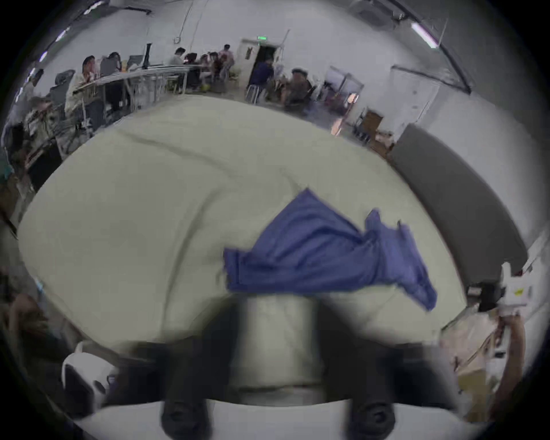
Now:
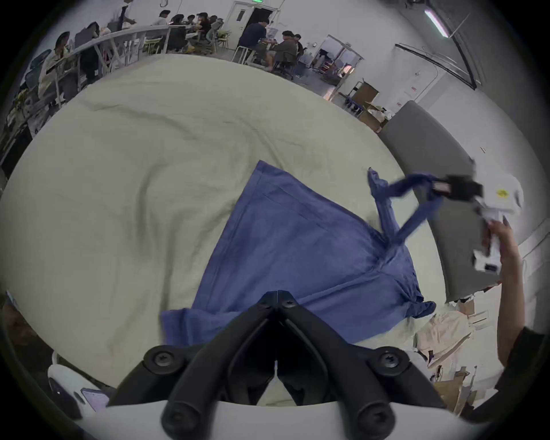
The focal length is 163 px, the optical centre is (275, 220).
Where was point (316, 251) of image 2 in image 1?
[332, 260]
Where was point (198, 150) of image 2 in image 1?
[239, 186]
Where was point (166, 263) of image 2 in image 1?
[223, 264]
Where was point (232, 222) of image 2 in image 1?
[270, 238]
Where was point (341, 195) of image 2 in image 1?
[350, 219]
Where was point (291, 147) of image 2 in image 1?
[308, 183]
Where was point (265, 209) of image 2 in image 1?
[293, 230]
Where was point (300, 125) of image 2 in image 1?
[314, 163]
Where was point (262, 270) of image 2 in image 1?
[293, 272]
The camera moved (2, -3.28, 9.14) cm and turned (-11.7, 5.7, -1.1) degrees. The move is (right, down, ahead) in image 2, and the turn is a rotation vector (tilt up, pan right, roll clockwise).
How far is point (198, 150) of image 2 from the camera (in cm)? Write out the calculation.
Match in image 1: (239, 186)
Lens distortion: too large to triangulate
Depth ≈ 26.5 cm
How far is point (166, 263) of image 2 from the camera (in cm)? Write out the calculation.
Match in image 1: (223, 264)
Lens distortion: too large to triangulate
Depth ≈ 16.7 cm
